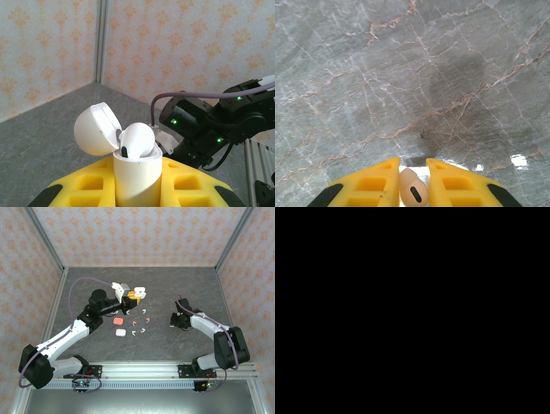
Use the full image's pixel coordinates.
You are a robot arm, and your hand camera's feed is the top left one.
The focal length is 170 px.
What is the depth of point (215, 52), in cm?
60.2
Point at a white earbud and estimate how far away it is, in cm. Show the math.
Position in the image: (137, 140)
Edge pixels: (125, 129), (149, 153)
Size in pixels = sqrt((149 - 125)^2 + (153 - 129)^2) = 34 px
Actual size ≈ 1.4 cm
Depth = focal length * actual size / size in pixels = 170 * 1.4 / 34 = 7.0 cm
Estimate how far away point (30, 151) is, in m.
0.442
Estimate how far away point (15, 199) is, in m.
0.340
